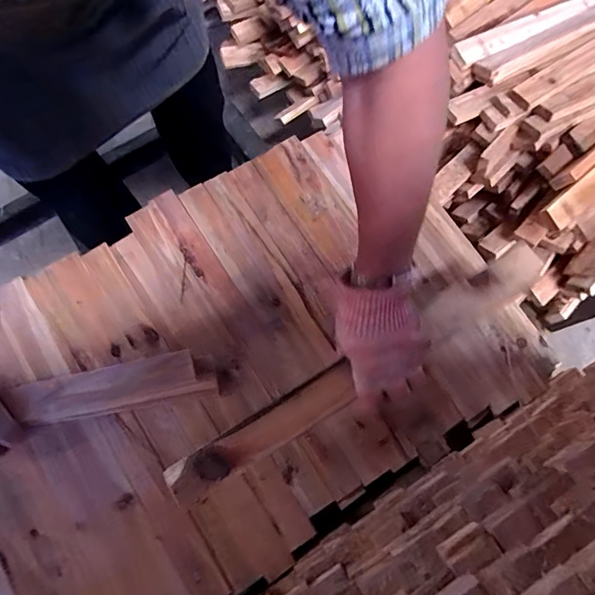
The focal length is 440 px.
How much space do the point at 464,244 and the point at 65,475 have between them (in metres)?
0.618

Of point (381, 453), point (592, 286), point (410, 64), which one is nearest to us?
point (410, 64)

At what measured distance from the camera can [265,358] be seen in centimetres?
59.3

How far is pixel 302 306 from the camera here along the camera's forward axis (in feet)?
2.006

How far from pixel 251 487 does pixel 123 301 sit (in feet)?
1.001

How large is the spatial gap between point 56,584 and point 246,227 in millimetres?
505

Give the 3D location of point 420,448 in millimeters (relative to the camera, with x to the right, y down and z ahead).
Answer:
(162, 199, 573)

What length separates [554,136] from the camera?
67.6cm

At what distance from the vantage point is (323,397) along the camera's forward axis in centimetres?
44.9

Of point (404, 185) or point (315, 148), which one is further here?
point (315, 148)

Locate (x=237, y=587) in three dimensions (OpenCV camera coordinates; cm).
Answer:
(-7.3, 35.4, 53.2)

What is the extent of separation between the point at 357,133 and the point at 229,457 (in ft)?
1.014

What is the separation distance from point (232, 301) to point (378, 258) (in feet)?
0.947

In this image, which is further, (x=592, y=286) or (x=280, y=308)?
(x=592, y=286)

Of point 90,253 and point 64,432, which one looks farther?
point 90,253

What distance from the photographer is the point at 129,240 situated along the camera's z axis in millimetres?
628

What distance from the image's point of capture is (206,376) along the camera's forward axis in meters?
0.545

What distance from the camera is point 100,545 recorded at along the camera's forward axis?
0.531 m

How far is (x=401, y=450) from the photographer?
57.0 cm

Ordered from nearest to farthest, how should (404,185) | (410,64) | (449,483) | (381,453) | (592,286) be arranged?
(410,64) < (404,185) < (449,483) < (381,453) < (592,286)

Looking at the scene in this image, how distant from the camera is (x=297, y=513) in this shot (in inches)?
21.90

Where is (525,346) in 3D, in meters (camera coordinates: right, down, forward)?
(0.313, 0.067, 0.599)

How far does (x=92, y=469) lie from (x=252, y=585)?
0.804 ft
